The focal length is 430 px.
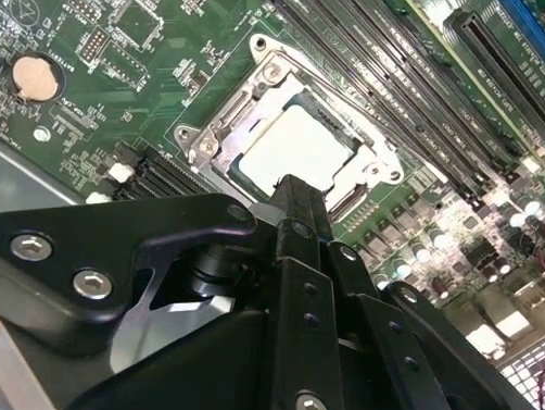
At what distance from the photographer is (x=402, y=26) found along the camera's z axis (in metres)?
0.19

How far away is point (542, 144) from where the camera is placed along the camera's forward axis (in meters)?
0.22

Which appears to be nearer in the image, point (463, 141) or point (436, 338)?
point (436, 338)

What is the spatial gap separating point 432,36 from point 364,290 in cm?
11.4

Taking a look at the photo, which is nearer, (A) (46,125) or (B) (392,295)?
(B) (392,295)

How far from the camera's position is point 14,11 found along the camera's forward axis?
0.19 metres

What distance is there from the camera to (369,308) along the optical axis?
0.316 feet

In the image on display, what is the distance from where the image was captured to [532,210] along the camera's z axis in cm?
22.9

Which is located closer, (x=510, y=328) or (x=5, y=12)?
(x=5, y=12)

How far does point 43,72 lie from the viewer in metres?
0.20

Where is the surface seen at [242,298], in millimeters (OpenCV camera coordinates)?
(-8, 24, 112)

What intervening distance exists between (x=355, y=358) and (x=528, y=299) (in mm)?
206

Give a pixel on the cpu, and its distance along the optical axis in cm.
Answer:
(298, 148), 21.1 cm

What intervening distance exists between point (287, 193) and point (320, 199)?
0.01m

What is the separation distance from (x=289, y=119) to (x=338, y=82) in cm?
2.9

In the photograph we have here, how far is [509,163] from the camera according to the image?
214mm

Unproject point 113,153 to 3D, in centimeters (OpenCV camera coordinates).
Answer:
(-8.1, -2.6, 21.9)

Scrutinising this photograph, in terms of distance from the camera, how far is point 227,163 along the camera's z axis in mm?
215
